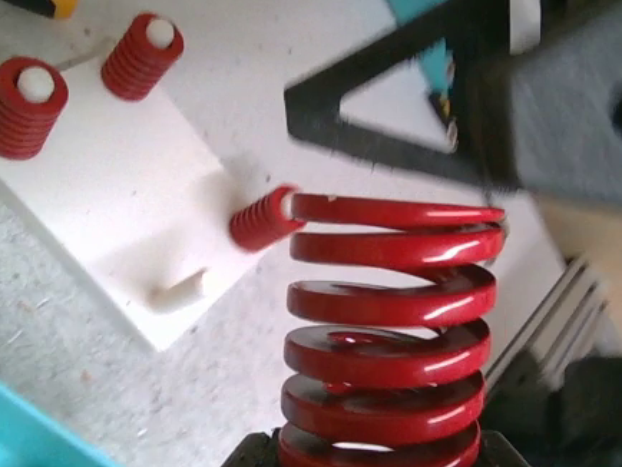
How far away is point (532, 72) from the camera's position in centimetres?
7.8

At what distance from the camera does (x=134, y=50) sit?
0.33 metres

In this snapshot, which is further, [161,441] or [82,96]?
[82,96]

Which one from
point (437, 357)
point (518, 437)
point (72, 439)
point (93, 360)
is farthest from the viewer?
point (518, 437)

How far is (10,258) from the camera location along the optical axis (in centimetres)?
31.4

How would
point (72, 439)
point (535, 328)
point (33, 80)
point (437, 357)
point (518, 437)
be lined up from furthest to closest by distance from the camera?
point (535, 328) > point (518, 437) > point (33, 80) > point (72, 439) > point (437, 357)

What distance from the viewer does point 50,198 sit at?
1.052 feet

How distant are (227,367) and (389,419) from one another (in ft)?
0.99

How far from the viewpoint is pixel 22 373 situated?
0.30 meters

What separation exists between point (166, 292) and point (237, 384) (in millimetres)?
82

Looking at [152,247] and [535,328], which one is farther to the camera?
[535,328]

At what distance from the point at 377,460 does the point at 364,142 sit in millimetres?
99

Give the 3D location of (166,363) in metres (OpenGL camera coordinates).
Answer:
(-0.086, -0.078, -0.344)

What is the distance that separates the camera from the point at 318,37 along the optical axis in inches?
20.65

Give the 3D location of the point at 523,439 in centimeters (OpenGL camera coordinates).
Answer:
(16.7, -16.2, -41.5)

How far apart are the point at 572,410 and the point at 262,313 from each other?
231 mm

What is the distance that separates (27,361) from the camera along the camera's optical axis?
30.3 centimetres

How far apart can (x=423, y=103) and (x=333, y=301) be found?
54.7 centimetres

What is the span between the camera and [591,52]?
77mm

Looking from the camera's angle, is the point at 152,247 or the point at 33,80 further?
the point at 152,247

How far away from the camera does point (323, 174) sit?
47.2 cm

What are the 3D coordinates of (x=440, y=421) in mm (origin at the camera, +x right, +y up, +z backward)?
(18, -27, -77)

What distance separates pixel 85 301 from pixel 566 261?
61.3 cm
